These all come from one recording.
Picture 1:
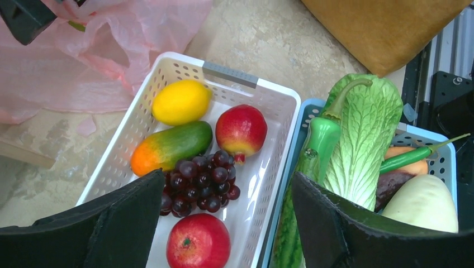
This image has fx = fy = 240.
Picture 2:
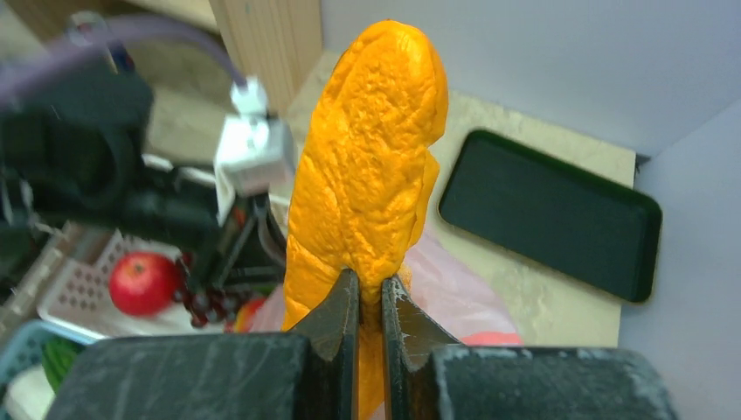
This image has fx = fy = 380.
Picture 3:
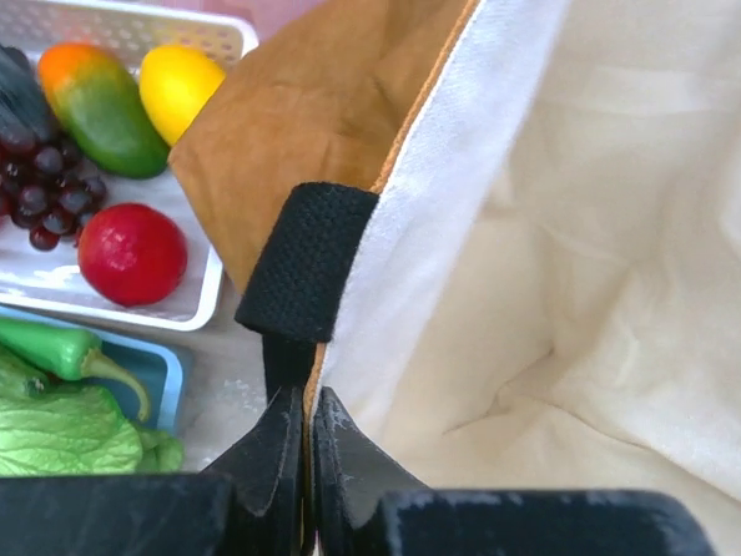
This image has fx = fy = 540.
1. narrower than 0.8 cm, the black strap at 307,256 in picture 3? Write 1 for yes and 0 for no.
0
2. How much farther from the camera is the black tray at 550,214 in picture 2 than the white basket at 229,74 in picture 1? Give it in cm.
23.8 cm
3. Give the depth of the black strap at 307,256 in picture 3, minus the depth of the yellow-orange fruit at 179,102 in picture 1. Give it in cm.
-21.0 cm
